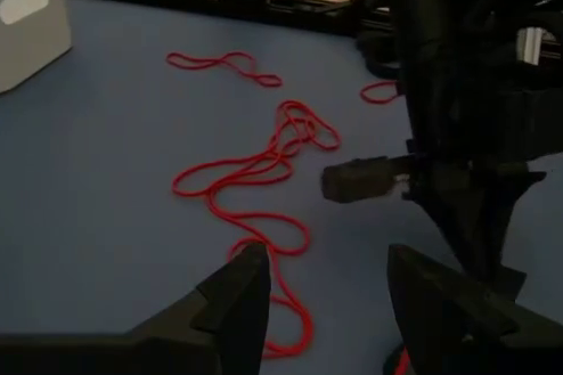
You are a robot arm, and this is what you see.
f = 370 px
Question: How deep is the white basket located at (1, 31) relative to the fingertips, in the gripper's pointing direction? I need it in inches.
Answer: About 8.6 inches.

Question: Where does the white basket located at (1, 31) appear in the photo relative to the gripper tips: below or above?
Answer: Above.

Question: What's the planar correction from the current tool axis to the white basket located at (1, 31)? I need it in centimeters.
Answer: Left 24.7 centimeters and up 8.1 centimeters.

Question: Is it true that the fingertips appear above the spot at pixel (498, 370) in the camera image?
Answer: Yes.

